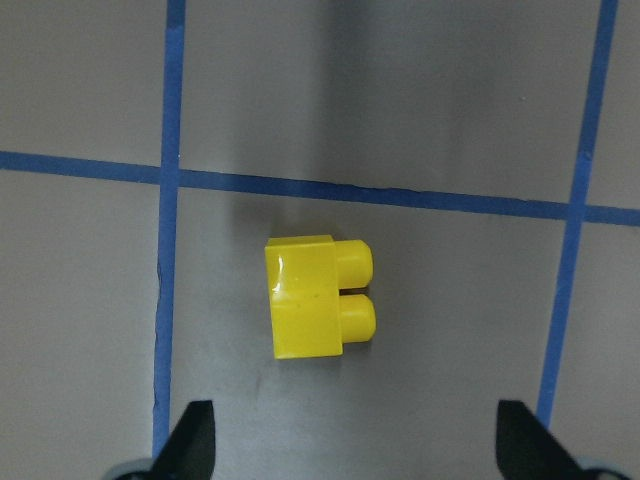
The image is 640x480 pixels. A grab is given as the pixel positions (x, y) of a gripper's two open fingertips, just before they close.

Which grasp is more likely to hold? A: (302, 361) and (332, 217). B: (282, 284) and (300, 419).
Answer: A

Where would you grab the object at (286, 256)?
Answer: [[254, 294], [389, 283]]

